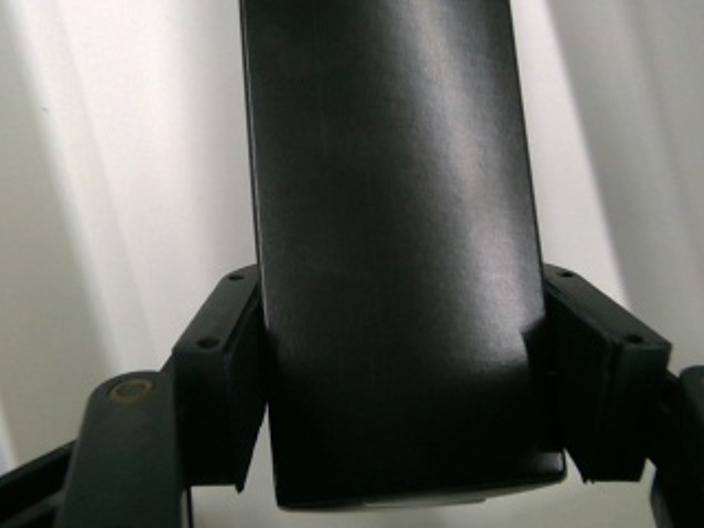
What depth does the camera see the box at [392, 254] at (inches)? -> 3.2 in
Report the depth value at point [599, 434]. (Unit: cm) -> 7.1 cm
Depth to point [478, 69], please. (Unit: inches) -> 3.3 in
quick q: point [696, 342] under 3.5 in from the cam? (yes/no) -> no
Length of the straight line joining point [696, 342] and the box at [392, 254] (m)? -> 0.132 m
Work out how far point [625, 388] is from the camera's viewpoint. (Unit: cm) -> 6.8 cm
